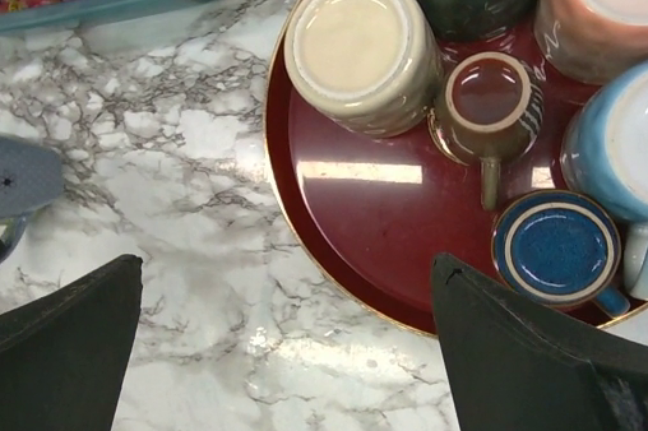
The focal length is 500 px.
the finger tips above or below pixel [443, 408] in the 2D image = above
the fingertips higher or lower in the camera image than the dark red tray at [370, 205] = lower
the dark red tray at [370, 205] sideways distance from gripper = 2.2 inches to the right
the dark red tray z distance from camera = 14.4 inches
